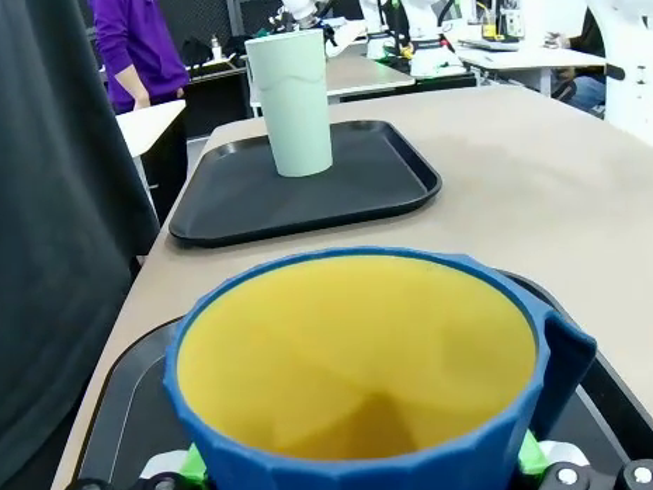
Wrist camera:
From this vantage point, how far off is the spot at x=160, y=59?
1979 mm
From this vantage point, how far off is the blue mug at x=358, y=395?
143 mm
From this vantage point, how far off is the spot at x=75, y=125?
383 mm
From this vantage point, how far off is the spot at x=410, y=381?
137 mm
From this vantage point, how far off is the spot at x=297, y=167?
569 mm
